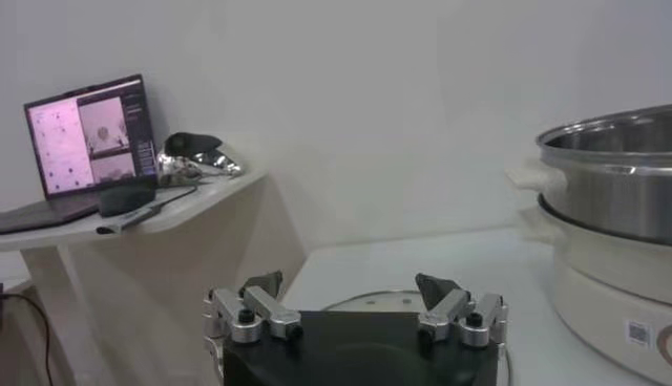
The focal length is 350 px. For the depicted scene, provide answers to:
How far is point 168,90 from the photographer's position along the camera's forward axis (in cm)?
79.6

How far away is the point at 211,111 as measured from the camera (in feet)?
2.582

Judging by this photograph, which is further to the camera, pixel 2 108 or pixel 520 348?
pixel 2 108

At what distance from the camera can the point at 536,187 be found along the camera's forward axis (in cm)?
34.3

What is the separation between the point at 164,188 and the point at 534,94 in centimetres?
77.6

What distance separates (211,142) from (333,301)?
41.5cm

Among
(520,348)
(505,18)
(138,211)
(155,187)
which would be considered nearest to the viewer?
(520,348)

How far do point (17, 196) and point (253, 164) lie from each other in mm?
736

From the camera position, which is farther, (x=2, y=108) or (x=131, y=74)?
(x=2, y=108)

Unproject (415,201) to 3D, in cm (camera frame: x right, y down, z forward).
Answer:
(16.7, 1.6, 74.4)

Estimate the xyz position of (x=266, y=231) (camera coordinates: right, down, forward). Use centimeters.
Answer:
(-17.3, 8.9, 83.8)

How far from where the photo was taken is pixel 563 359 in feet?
1.204

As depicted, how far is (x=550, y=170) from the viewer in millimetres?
345

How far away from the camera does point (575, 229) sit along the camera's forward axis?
1.072 feet

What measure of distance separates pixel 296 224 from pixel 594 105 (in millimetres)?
646

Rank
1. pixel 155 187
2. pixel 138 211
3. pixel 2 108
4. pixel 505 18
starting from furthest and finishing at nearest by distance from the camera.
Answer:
pixel 2 108
pixel 155 187
pixel 505 18
pixel 138 211

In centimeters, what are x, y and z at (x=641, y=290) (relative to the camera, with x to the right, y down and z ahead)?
(25.9, 8.1, 29.2)

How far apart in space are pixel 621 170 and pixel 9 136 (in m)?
1.291

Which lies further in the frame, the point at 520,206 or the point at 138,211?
the point at 520,206

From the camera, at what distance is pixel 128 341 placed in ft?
3.386

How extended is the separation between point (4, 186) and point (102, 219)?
70.5cm

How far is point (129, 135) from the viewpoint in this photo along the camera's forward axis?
0.802 metres

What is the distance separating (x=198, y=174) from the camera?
73.1 cm
